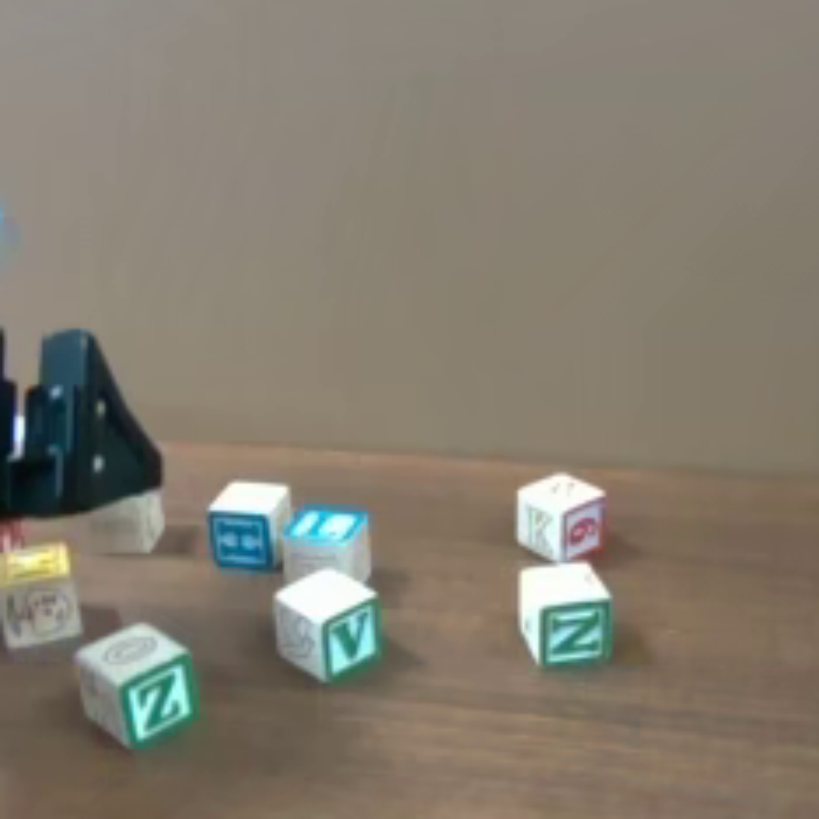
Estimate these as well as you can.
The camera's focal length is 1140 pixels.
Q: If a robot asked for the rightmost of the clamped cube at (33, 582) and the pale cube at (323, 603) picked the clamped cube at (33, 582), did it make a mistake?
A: yes
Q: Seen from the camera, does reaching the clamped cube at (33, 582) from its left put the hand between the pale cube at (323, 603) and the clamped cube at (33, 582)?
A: no
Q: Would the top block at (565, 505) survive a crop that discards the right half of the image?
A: no
